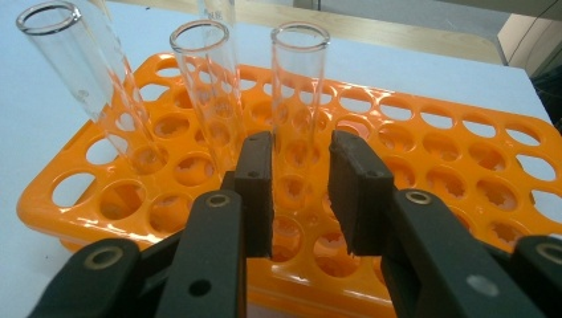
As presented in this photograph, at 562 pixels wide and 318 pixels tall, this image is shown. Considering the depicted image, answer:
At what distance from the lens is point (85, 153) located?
0.133 meters

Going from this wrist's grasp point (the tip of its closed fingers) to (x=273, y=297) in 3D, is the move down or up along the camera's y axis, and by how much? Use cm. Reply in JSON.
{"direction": "down", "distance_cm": 4.5}

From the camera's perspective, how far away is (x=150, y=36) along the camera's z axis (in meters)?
0.286

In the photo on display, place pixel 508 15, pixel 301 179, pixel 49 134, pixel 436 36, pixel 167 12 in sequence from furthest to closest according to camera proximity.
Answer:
pixel 508 15
pixel 436 36
pixel 167 12
pixel 49 134
pixel 301 179

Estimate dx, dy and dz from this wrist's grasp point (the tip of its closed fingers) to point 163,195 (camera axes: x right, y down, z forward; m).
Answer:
(-0.058, 0.007, 0.008)

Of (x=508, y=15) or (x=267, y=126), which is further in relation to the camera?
(x=508, y=15)

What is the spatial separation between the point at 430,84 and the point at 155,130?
232mm

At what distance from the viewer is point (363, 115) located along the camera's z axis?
0.155 meters

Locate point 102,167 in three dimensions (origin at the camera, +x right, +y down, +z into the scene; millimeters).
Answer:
(-79, 3, 128)

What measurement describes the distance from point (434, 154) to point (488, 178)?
0.026 meters

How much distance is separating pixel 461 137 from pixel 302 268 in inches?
4.29

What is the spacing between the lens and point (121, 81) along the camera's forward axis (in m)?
0.097

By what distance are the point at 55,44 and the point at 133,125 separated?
38 mm

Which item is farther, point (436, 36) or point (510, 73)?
point (436, 36)

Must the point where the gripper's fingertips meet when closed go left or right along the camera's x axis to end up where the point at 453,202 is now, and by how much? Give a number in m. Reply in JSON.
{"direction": "right", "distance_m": 0.066}

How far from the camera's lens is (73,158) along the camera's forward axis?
0.130 meters

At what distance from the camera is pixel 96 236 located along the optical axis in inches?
4.36

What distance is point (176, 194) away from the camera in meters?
0.121

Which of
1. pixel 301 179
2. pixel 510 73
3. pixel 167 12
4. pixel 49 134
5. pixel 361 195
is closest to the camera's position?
pixel 361 195

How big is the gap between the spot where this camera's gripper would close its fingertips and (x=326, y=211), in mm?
18

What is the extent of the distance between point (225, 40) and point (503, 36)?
2126 millimetres

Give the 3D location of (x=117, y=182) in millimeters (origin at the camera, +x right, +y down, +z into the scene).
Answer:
(-70, 10, 123)

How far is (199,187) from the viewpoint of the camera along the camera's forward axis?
0.404 ft

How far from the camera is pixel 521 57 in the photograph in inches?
51.60

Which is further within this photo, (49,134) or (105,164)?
(49,134)

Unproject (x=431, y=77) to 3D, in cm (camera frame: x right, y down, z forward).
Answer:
(13.8, -7.5, 26.1)

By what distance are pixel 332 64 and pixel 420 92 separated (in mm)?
82
